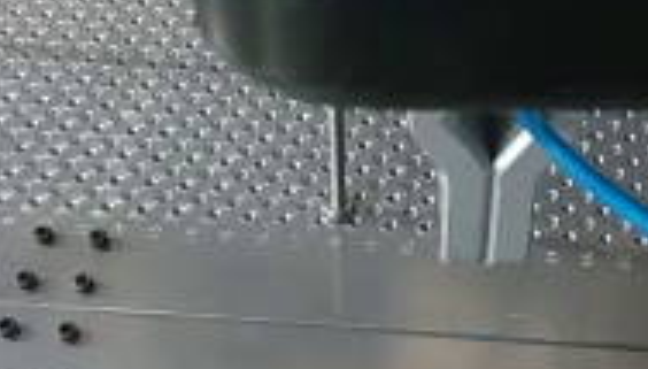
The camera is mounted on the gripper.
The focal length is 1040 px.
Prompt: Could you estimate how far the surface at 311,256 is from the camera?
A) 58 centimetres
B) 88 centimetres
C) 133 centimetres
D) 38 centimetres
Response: A)

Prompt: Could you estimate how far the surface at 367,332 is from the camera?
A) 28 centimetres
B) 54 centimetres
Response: B)

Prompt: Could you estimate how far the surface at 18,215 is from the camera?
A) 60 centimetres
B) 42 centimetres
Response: A)

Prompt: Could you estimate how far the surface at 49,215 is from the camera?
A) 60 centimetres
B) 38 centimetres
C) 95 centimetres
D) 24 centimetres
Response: A)

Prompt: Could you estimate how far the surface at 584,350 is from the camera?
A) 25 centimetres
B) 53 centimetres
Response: B)

